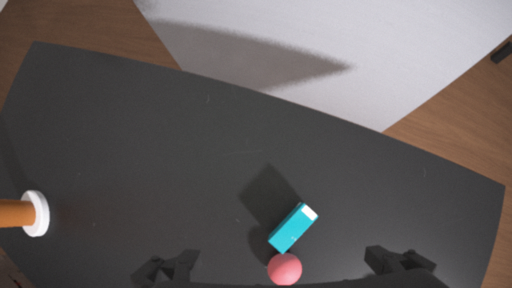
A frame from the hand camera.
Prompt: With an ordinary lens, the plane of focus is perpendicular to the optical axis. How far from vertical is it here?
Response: 77°

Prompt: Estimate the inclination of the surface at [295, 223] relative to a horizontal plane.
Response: 0°

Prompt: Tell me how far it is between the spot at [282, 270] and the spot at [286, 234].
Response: 0.044m

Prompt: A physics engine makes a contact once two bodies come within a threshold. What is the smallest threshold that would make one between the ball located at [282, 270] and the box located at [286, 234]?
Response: 0.005m

